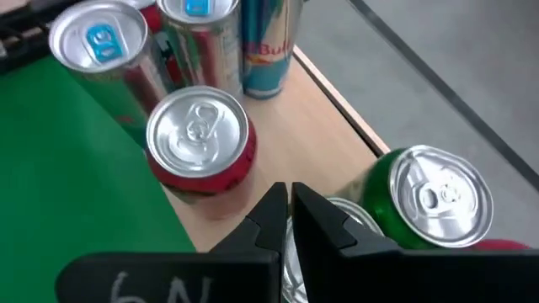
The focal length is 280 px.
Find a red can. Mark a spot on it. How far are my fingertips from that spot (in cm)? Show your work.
Where the fingertips would meet: pixel (294, 195), depth ~ 10.9 cm
Red can: pixel (200, 143), depth ~ 14.3 cm
Ahead = object depth - fingertip depth = 14.3 - 10.9 = 3.4 cm
Right of the fingertips ~ -4.5 cm
Down from the fingertips ~ -2.1 cm
Distance = sqrt(ahead**2 + right**2 + down**2) = sqrt(3.4**2 + (-4.5)**2 + (-2.1)**2) = 6.0 cm
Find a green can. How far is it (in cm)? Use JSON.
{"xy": [427, 200], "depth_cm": 14.2}
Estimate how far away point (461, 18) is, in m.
1.563
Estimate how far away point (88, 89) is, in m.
0.159
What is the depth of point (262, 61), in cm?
23.2
